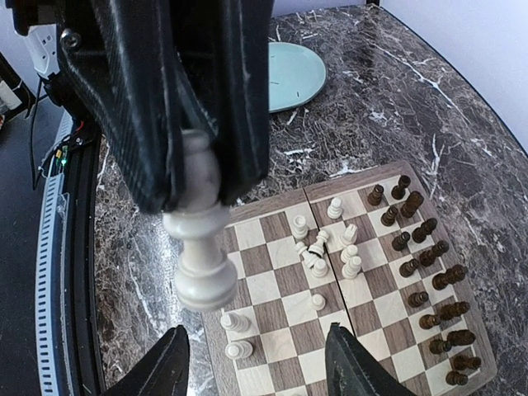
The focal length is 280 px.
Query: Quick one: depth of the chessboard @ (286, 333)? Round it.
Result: From the lens, the chessboard @ (286, 333) is about 10 in away.
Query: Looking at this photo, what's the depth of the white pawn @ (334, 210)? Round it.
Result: Seen from the camera, the white pawn @ (334, 210) lies at a depth of 12 in.
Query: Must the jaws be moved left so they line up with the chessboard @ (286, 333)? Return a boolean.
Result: false
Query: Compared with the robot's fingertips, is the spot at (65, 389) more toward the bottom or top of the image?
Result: The spot at (65, 389) is nearer the bottom of the image than the robot's fingertips.
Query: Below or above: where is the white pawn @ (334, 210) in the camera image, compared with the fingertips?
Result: The white pawn @ (334, 210) appears above the fingertips in the camera image.
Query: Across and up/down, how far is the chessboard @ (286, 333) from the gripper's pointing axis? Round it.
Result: To line the gripper up with the chessboard @ (286, 333) in its own frame, it should move 1 in to the right and 6 in down.
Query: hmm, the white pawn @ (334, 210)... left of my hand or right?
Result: The white pawn @ (334, 210) is positioned to the gripper's right.
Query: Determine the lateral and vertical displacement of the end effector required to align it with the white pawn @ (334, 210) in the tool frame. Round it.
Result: In gripper coordinates, pointing the fingers straight at the white pawn @ (334, 210) calls for a shift of 3 in to the right and 2 in down.
